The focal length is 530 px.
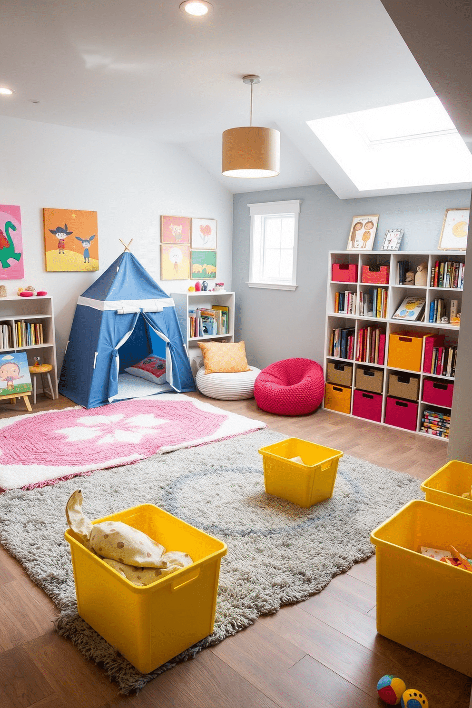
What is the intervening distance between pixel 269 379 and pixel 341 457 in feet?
4.50

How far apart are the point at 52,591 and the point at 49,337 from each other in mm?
2961

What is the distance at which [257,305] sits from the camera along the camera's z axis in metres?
5.79

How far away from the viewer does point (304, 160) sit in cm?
469

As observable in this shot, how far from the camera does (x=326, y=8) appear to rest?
229cm

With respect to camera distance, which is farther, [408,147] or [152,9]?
[408,147]

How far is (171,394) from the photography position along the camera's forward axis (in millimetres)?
5043

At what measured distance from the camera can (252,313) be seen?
5852 millimetres

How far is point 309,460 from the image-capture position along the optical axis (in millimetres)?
3123

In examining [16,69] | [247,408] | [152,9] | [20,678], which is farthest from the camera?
[247,408]

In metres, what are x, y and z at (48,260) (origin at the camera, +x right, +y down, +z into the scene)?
(-1.69, -0.84, 4.72)

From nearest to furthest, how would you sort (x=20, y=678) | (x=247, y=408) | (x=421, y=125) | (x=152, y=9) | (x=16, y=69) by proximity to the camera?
1. (x=20, y=678)
2. (x=152, y=9)
3. (x=16, y=69)
4. (x=421, y=125)
5. (x=247, y=408)

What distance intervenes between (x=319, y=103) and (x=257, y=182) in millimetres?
1781

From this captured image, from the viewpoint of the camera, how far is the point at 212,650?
5.97 ft

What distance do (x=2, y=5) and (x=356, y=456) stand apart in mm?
3193

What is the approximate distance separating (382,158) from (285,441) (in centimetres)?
261

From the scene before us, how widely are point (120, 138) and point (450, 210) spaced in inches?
121

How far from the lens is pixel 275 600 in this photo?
81.2 inches

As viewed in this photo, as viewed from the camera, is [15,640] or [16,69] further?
[16,69]

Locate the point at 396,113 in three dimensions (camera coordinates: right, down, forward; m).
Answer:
(1.21, -1.82, 3.97)

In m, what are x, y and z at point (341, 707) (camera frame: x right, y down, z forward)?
(0.32, 1.07, 1.59)

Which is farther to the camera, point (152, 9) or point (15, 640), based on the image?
point (152, 9)

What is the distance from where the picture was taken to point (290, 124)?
4.02m
